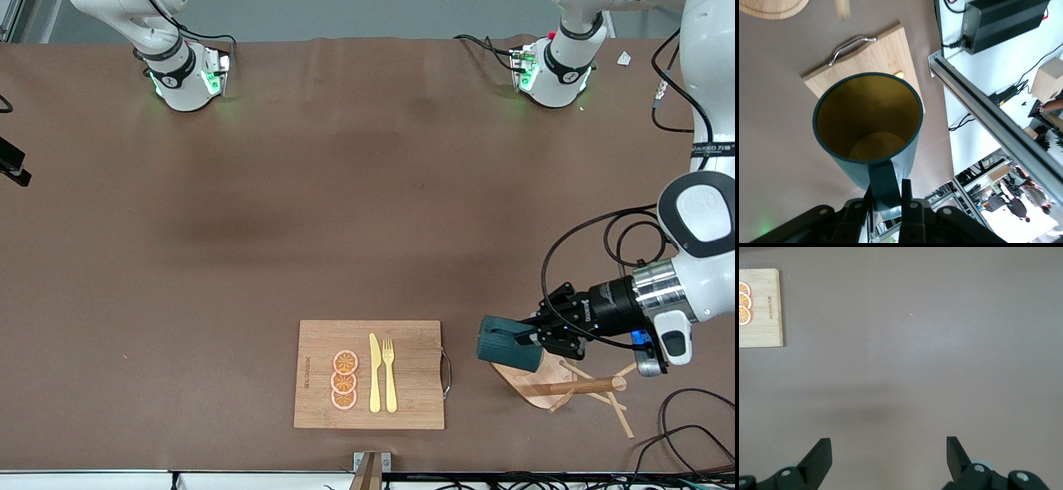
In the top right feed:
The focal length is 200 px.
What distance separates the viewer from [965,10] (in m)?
0.49

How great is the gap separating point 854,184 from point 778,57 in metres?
0.64

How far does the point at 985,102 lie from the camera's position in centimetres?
43.0

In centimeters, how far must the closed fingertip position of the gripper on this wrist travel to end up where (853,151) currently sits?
6.0

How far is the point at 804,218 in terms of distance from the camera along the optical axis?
10.4 centimetres

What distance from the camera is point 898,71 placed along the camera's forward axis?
50.0 centimetres

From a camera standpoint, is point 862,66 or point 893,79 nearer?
point 893,79

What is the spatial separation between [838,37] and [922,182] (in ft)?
3.58

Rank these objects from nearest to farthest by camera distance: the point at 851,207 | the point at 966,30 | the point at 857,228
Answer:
the point at 857,228 → the point at 851,207 → the point at 966,30

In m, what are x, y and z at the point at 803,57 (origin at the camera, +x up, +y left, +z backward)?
(0.131, 0.195, -0.381)

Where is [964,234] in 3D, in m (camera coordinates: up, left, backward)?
(-0.052, -0.029, -0.092)

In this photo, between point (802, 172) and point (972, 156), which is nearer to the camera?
point (802, 172)

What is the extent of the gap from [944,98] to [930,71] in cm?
16.9

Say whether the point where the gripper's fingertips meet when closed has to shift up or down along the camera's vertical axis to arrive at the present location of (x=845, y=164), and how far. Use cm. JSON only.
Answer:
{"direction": "up", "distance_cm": 3.6}

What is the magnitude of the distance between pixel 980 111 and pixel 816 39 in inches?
14.29

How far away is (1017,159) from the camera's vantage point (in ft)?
1.24

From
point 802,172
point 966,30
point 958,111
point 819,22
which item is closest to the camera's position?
point 819,22

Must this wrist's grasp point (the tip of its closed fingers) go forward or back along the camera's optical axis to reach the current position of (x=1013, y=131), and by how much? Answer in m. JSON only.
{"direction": "forward", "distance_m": 0.219}

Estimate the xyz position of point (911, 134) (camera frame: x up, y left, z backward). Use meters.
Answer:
(-0.010, -0.008, -0.181)

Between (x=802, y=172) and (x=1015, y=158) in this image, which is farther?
(x=802, y=172)

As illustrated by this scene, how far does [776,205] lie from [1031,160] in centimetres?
79.8

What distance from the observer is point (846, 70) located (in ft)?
1.40

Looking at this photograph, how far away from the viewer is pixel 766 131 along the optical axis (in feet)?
1.51

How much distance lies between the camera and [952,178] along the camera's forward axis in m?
1.57

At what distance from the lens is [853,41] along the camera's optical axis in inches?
15.90

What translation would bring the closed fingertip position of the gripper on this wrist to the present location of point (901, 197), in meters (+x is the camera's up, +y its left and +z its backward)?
(0.012, -0.010, 0.031)

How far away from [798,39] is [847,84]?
28.0 cm
